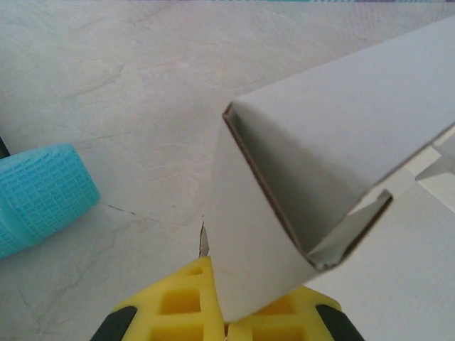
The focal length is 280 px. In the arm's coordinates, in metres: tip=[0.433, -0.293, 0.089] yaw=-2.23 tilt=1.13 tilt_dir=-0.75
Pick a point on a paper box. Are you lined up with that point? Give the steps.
Paper box: pixel (311, 147)
Where the gripper would land if lowered vertically: (225, 276)
Offset right in the picture ≈ 0.004 m
Offset up in the picture ≈ 0.003 m
Picture right, in the arm's axes = (cos(yaw), sin(yaw)) = (cos(-2.23), sin(-2.23)) = (-0.612, -0.790)
Picture up, in the arm's axes = (-sin(yaw), cos(yaw)) = (0.790, -0.612)
Move = offset right × picture right + offset up × picture up = 0.004 × (-0.612, -0.790) + 0.003 × (0.790, -0.612) = (0.000, -0.005) m
Target = tip + move = (0.433, -0.293) + (0.000, -0.005) = (0.433, -0.298) m
Distance to move = √(0.000² + (-0.005)²) = 0.005 m
Lined up (within 0.02 m)? 0.005 < 0.02, so yes
